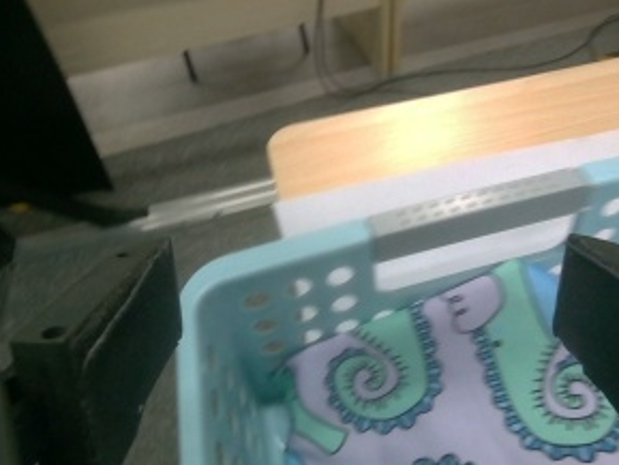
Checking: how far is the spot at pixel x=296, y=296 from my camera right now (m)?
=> 0.162 m.
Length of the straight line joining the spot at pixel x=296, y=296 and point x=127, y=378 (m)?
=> 0.092 m.
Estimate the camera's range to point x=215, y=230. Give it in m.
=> 1.119 m.
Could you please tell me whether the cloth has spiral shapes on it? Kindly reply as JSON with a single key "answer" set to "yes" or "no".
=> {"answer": "yes"}
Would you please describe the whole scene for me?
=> A light blue plastic basket with round holes and a grey handle section holds a patterned cloth in lavender, green and blue with spiral designs. Dark gripper fingers show at the left and right edges, and a light wood-coloured surface is just behind the basket. In the blurry background there is a grey floor, a dark cable and some pale wooden furniture.
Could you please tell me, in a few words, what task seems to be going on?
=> Possibly handling cloth in a laundry basket
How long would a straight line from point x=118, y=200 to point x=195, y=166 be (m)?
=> 0.226 m.
